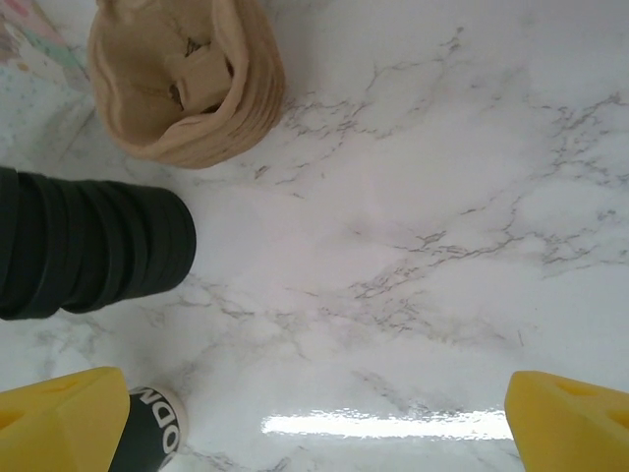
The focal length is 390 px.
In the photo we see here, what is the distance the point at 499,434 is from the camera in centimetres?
23.0

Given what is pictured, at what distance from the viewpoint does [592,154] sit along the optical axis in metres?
0.21

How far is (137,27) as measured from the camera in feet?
0.77

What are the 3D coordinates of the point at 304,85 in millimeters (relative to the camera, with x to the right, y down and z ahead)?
(-7, -108, 271)

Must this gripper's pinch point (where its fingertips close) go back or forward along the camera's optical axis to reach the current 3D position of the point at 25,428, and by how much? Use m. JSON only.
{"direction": "back", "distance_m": 0.029}

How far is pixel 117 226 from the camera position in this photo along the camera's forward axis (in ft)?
0.80

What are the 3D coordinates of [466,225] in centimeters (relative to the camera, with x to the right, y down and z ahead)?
(9.2, -0.8, 23.4)

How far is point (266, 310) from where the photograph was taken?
0.29 m

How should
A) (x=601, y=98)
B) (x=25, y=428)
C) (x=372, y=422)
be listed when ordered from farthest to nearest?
(x=372, y=422), (x=601, y=98), (x=25, y=428)

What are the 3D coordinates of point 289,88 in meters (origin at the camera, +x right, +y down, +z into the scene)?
(-0.018, -0.108, 0.275)

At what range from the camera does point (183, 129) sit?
20.9 centimetres

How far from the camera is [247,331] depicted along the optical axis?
0.29m

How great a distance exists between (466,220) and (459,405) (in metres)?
0.11

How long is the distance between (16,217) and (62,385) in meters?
0.16

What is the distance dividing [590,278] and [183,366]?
29.4cm

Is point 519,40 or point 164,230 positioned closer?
point 519,40

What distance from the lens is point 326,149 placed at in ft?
0.87

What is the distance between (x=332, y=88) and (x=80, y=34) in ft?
0.85

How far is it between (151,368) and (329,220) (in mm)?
206

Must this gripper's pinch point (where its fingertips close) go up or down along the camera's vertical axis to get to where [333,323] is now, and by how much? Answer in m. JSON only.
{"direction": "down", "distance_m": 0.022}

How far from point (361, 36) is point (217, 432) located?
1.026 feet

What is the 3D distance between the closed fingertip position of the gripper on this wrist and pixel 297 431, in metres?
0.21

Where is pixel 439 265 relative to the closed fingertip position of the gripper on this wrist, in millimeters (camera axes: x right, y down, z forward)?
(77, -20, 147)

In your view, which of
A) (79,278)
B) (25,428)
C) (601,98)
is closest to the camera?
(25,428)

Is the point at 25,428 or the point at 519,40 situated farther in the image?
the point at 519,40

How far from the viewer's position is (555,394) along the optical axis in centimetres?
7.6

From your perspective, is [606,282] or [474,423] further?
[474,423]
